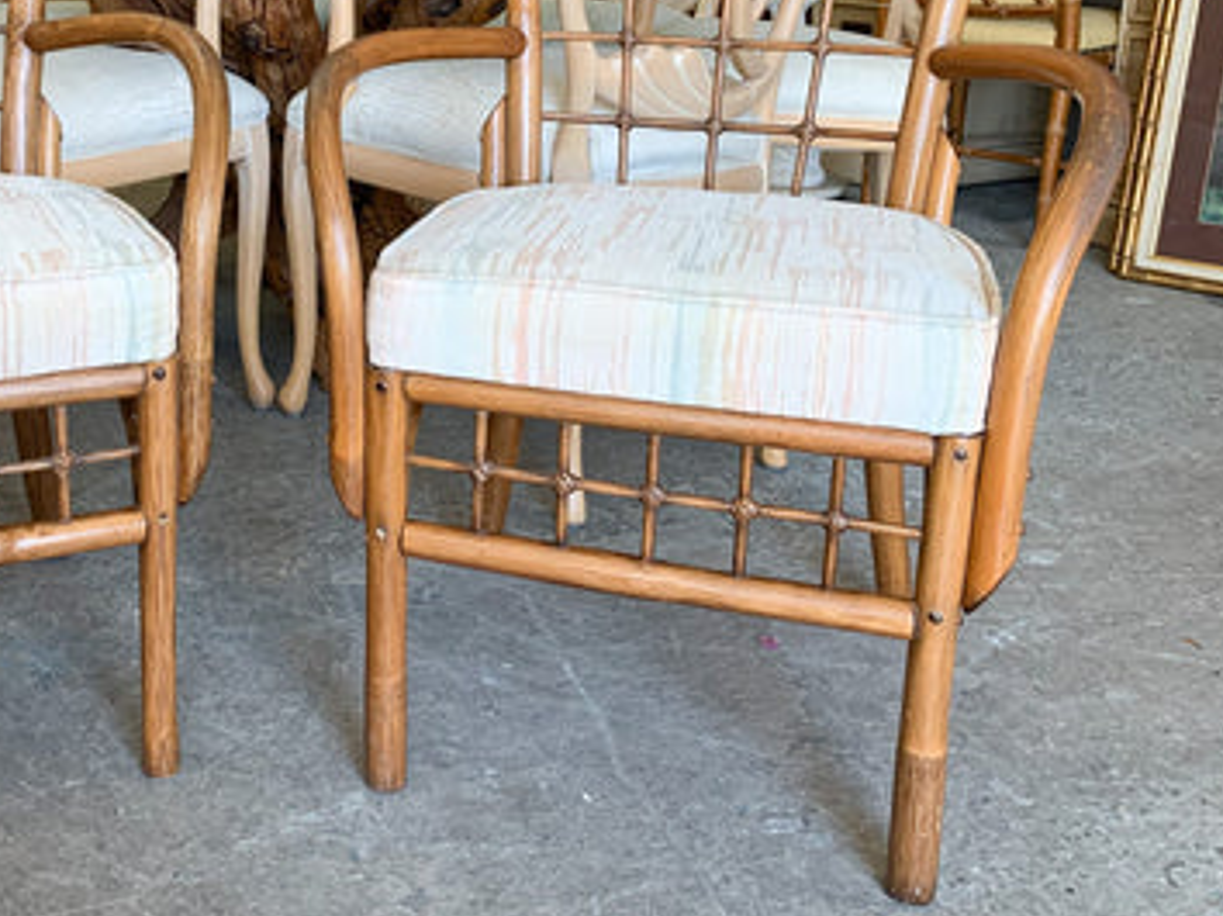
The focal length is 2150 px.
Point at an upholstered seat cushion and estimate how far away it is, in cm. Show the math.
Location: (696, 302)
Endpoints: (378, 274), (993, 330)
Size in the image = √((993 - 378)² + (330 - 274)²) = 618 px
Real size ≈ 50.1 cm
Depth = focal length × real size / size in the image = 2150 × 50.1 / 618 = 174.3 cm
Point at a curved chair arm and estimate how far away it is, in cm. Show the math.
Location: (1038, 281)
Endpoints: (982, 599), (1065, 53)
Size in the image = √((1065 - 982)² + (599 - 53)²) = 552 px
Real size ≈ 43.5 cm
Depth = focal length × real size / size in the image = 2150 × 43.5 / 552 = 169.4 cm
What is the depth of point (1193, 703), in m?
2.085
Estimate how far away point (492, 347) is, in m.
1.771
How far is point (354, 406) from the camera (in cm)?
185.7
